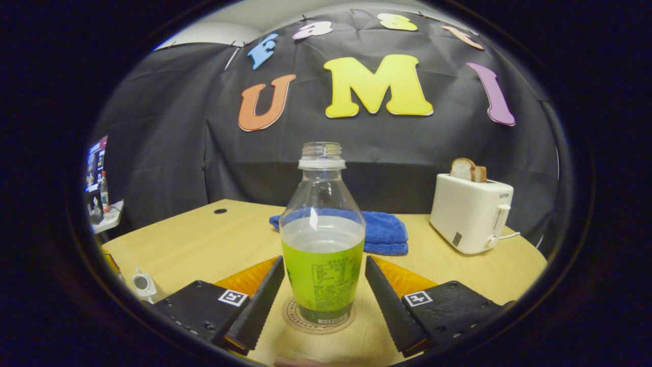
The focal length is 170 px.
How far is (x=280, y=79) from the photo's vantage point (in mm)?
571

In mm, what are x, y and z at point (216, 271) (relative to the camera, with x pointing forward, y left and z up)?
(210, 208, -178)

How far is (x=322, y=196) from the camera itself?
10.3 centimetres

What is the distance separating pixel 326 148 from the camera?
10.3 cm

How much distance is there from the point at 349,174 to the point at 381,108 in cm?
26.7

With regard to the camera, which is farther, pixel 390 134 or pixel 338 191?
pixel 390 134

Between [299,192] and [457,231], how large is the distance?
340mm

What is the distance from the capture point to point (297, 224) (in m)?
0.100

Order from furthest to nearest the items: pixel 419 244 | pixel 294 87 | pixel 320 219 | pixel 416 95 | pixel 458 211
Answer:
pixel 294 87, pixel 416 95, pixel 419 244, pixel 458 211, pixel 320 219

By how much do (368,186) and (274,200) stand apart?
386mm

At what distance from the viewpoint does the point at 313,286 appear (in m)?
0.098

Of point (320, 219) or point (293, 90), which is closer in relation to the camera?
point (320, 219)

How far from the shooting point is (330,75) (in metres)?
0.480

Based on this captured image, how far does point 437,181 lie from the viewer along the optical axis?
369mm

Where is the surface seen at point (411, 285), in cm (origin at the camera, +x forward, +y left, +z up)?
(7.9, -5.6, -7.4)

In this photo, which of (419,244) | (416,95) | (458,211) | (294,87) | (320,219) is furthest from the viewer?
(294,87)

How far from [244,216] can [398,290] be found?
550 millimetres

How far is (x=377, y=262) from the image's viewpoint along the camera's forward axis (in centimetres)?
12.7

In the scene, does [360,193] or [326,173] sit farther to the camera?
[360,193]

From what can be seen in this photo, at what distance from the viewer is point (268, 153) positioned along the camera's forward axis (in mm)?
618

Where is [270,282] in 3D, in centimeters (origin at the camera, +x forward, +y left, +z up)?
(9.6, 4.3, -7.9)

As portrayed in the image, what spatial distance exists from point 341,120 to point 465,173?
0.412m

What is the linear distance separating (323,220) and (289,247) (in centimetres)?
3.2
